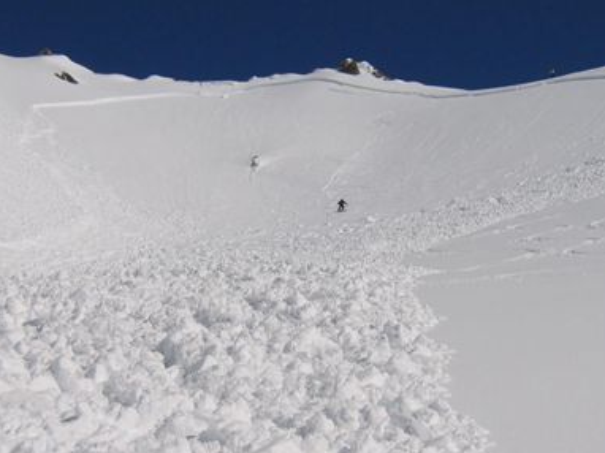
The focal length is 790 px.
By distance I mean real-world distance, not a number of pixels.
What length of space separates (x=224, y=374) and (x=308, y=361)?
3.36ft

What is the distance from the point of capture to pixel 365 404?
702 cm

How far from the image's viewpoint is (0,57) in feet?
209

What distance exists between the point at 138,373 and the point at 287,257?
1288 centimetres

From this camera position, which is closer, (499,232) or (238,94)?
(499,232)

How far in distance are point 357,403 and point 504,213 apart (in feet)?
61.6

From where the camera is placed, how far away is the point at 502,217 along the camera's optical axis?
23.8 m

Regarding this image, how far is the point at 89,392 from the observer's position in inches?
266

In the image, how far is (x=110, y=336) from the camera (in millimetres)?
8592

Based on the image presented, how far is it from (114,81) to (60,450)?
6371 centimetres

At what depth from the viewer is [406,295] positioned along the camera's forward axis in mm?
12947

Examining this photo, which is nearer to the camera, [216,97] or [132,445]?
[132,445]

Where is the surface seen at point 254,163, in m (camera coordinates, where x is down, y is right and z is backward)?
(-3.49, -2.71, -44.30)

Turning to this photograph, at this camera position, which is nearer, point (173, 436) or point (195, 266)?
point (173, 436)

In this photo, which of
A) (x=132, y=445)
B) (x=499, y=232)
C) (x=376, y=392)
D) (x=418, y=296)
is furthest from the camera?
(x=499, y=232)

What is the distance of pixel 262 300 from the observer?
11.2 metres

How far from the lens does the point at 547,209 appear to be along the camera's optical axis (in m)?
23.8

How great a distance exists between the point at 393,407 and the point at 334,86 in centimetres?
5244

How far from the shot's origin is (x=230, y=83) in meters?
64.1

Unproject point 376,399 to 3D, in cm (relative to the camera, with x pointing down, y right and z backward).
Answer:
(159, 67, -717)

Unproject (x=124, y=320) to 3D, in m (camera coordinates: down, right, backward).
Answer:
(1.13, -2.13, -9.40)

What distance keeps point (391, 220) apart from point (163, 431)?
2280 centimetres

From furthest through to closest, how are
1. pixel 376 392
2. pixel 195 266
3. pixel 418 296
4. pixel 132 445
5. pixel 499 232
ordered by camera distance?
pixel 499 232 > pixel 195 266 > pixel 418 296 > pixel 376 392 > pixel 132 445
